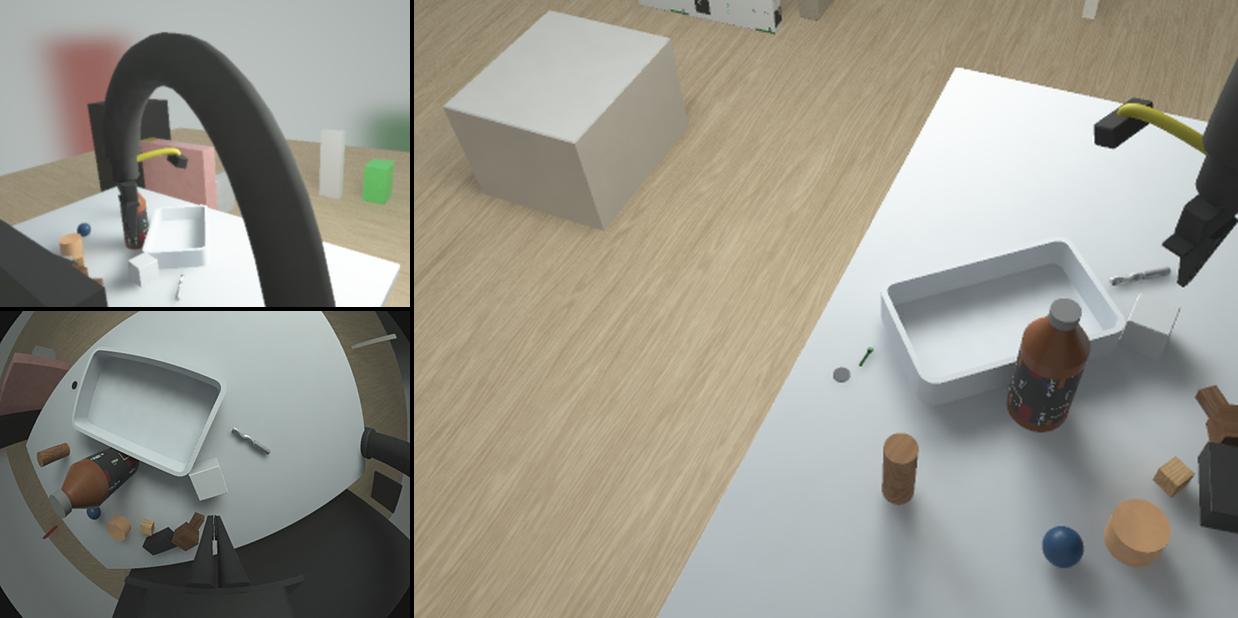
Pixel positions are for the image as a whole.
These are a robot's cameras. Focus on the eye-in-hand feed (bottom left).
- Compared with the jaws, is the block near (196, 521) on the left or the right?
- Left
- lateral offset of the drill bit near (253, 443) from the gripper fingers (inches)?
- Right by 2.8 in
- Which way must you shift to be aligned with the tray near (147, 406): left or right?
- Left
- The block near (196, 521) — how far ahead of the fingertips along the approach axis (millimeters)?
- 95 mm
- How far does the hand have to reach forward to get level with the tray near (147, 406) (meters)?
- 0.106 m
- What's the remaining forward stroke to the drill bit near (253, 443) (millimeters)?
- 101 mm
